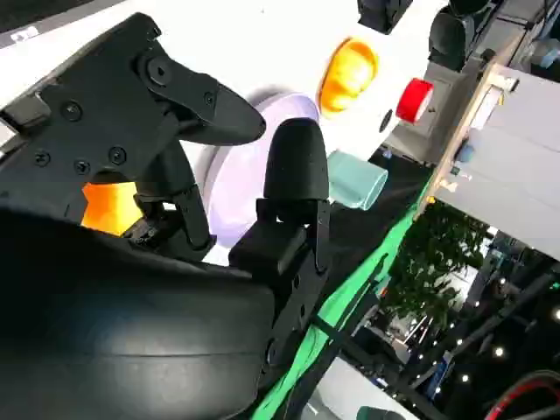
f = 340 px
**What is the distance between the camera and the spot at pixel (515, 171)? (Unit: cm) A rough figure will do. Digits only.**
205

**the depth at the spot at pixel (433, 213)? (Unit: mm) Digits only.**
3431

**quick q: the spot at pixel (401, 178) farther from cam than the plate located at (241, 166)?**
Yes.

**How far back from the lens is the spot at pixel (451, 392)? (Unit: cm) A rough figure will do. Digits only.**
424

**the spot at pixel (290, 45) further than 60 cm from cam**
No.

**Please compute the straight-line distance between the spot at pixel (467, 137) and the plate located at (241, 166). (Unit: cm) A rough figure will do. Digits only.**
217

